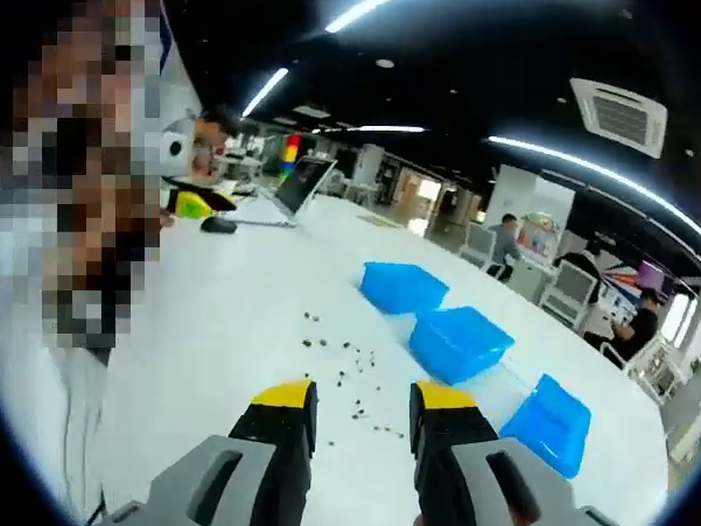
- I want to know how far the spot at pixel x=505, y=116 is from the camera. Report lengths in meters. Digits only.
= 2.38
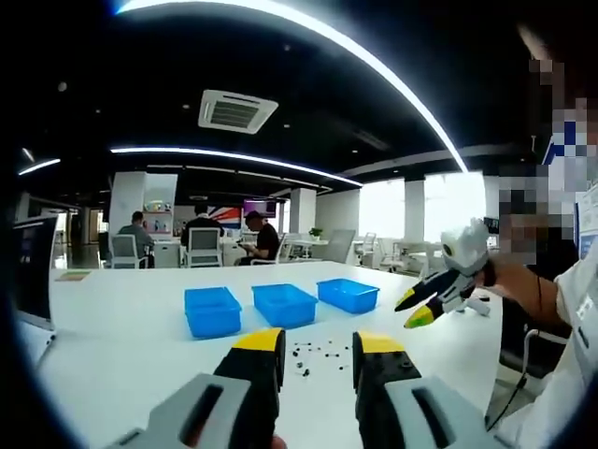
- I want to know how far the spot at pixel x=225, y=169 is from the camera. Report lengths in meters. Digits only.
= 4.20
